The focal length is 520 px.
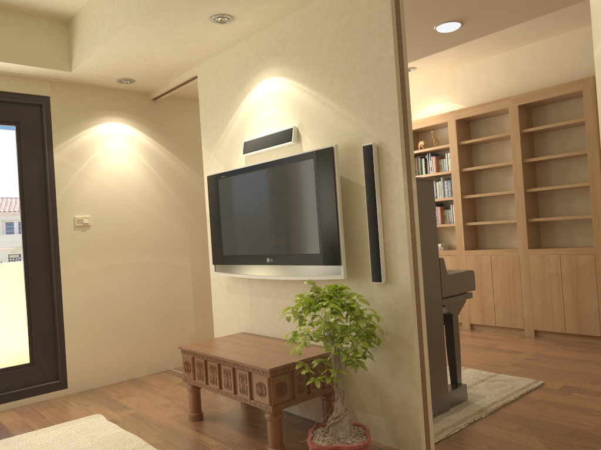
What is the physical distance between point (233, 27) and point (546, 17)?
9.84ft

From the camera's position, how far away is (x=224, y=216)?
3.79m

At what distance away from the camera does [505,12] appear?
352 cm

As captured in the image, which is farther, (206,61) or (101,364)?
(101,364)

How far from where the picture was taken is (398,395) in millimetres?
2792

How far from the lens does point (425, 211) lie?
3233mm

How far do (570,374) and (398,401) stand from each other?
6.16 feet

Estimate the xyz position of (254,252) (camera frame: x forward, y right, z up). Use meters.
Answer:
(3.53, -0.31, -0.19)

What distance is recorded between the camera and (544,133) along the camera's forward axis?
5342mm

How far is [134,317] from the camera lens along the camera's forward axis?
4681mm

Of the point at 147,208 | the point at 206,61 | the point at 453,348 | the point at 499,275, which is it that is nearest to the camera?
the point at 453,348

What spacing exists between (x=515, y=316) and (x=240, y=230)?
10.7ft

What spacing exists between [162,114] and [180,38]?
4.81 ft

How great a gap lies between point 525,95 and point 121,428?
465 centimetres

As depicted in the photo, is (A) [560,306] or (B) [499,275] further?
(B) [499,275]

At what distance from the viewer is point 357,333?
9.28ft

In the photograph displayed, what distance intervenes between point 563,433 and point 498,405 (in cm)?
48

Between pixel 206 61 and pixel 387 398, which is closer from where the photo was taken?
pixel 387 398

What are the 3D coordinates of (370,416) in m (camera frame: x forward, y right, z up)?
(2.95, 0.40, -1.09)

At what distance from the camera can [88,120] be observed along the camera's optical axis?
4.51 metres

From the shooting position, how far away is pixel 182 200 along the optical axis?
5.06 m

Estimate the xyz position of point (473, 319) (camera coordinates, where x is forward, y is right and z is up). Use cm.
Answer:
(570, 190, -103)

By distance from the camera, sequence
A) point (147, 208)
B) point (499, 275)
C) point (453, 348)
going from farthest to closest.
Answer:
point (499, 275) → point (147, 208) → point (453, 348)
